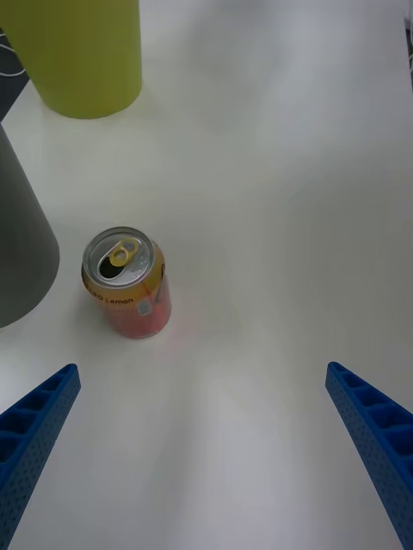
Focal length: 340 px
The width of the can is 6.0 centimeters.
Of the green bin and the can, the camera is farther from the green bin.
The actual distance between the green bin at pixel (82, 51) and the can at pixel (129, 288) is close to 33.3 centimeters.
